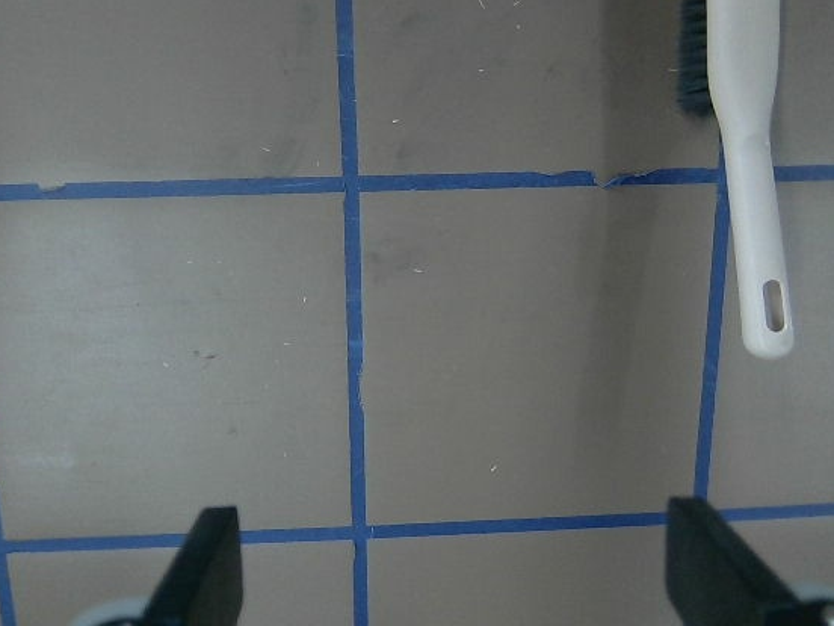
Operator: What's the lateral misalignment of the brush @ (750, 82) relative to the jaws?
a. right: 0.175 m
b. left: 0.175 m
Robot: a
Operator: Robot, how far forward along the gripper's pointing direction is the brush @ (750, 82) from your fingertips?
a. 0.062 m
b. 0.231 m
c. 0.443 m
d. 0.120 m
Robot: b
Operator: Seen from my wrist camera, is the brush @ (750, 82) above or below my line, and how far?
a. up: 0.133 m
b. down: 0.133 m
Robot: a
